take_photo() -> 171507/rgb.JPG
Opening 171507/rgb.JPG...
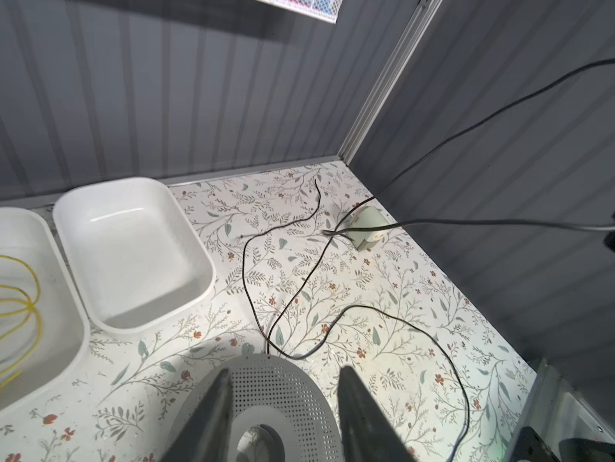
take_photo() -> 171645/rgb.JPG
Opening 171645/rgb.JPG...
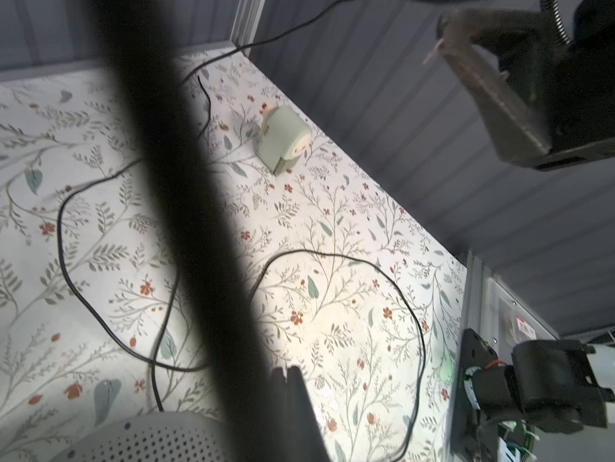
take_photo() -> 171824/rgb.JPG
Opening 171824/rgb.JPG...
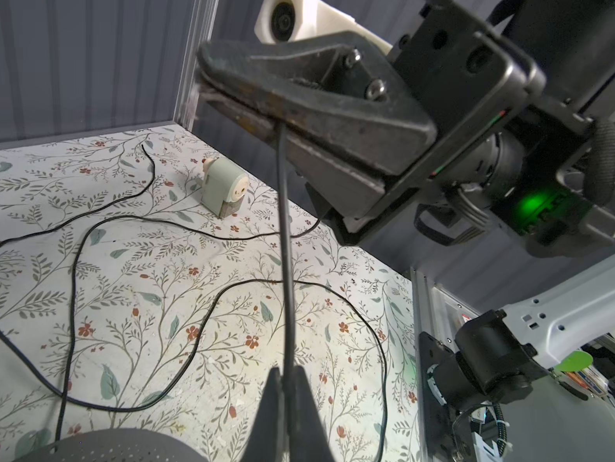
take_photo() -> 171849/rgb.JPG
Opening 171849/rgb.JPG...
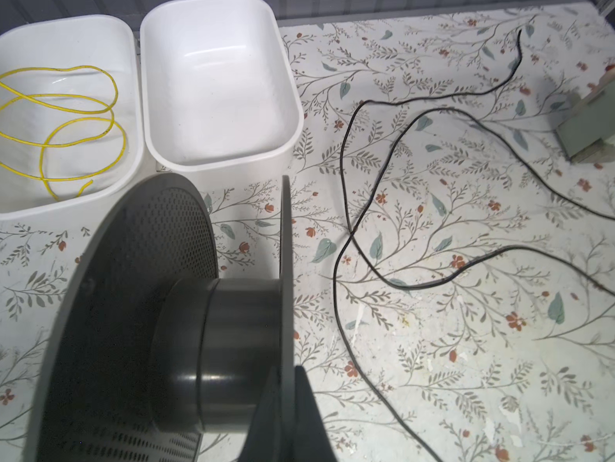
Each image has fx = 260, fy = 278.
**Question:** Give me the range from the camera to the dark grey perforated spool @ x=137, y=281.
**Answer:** 10.3 cm

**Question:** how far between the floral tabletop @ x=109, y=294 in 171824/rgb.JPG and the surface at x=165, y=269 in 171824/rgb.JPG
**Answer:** 7.1 cm

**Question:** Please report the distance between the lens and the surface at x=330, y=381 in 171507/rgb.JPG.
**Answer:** 42.6 cm

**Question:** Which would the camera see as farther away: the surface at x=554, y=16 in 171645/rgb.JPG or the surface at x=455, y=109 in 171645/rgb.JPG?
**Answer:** the surface at x=455, y=109 in 171645/rgb.JPG

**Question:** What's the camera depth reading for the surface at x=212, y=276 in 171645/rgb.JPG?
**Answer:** 31.3 cm

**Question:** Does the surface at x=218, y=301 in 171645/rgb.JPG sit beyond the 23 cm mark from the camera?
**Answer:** yes

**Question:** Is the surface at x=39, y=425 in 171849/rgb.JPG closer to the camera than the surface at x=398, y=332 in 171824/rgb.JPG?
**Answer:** yes

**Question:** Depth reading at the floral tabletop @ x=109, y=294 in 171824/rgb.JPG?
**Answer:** 28.7 cm

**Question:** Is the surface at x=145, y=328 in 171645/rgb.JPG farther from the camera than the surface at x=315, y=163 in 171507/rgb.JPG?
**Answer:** no

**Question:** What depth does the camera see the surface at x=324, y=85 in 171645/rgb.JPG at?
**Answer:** 61.7 cm

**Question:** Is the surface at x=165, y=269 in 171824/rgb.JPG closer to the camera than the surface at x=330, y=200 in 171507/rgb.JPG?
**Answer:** yes

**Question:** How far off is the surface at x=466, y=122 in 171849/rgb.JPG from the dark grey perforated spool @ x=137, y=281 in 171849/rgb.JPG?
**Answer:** 43.5 cm

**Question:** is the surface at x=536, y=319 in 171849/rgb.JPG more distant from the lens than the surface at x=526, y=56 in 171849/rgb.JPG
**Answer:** no

